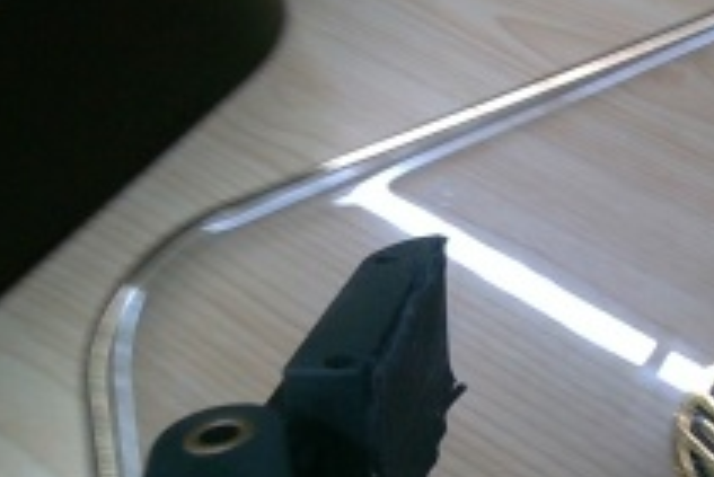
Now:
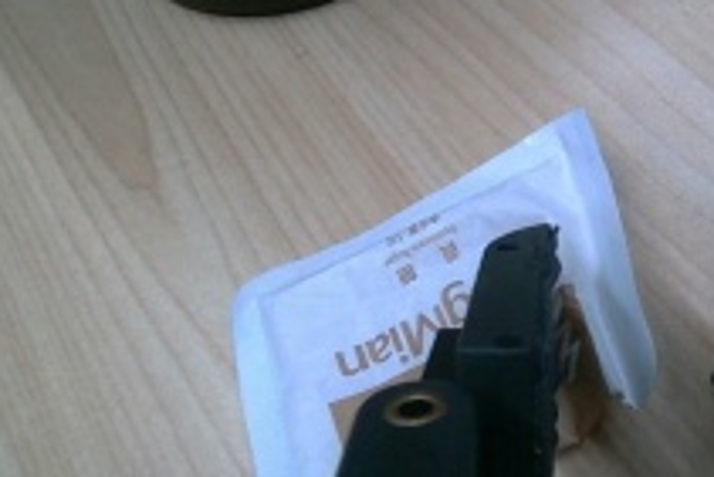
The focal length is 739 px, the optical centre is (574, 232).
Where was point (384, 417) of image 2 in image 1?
on the gripper
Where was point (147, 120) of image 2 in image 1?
out of view
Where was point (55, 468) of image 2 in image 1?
out of view
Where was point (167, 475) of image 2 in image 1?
out of view
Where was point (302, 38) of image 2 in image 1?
out of view
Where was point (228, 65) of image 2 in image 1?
out of view
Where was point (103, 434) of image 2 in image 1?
out of view
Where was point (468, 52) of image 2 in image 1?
out of view
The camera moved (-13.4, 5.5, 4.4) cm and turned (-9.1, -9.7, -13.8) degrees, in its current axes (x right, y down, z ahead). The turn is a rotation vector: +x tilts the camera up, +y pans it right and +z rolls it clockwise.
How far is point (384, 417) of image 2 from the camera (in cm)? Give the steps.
In image 1: it moves with the camera, so can't triangulate
Depth ≈ 6.5 cm
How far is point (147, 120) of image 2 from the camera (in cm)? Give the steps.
In image 1: out of view, so can't triangulate
Depth ≈ 14.6 cm
